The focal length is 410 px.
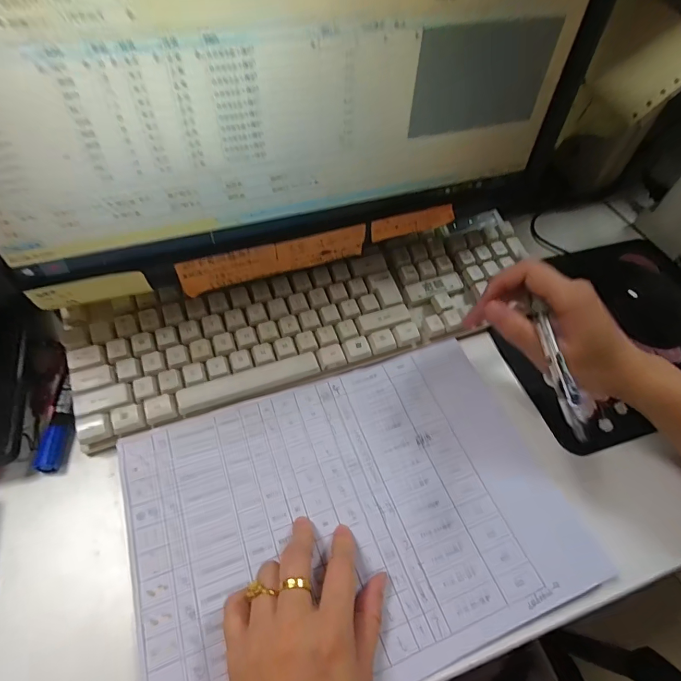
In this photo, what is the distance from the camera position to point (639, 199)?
0.513 meters

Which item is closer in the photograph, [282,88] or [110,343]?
[282,88]

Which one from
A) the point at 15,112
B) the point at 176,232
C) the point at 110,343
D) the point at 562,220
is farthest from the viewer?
the point at 562,220

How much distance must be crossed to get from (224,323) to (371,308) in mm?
129

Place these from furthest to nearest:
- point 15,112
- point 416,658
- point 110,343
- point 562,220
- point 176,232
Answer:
point 562,220 → point 110,343 → point 176,232 → point 416,658 → point 15,112

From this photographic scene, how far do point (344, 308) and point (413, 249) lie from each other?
9.5 cm

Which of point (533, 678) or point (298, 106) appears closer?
point (298, 106)

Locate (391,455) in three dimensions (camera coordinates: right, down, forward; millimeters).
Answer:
(40, 91, 325)

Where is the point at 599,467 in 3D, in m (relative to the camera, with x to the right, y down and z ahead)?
(0.203, 0.100, 0.324)

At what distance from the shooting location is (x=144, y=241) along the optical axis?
0.956 ft

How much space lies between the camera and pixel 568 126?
44.5 cm

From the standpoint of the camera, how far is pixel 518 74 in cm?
29.4

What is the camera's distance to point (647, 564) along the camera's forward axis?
0.932 ft

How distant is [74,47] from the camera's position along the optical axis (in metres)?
0.204

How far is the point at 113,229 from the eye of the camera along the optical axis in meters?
0.276

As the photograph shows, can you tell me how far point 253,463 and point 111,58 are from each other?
0.266m

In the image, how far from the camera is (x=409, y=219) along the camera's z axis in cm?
35.0

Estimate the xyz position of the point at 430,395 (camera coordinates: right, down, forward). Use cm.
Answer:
(7.7, 4.7, 35.2)

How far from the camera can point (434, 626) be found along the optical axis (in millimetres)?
262

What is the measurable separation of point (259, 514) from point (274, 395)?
92mm

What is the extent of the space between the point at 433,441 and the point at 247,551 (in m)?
0.160

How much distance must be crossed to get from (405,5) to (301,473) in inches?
12.26
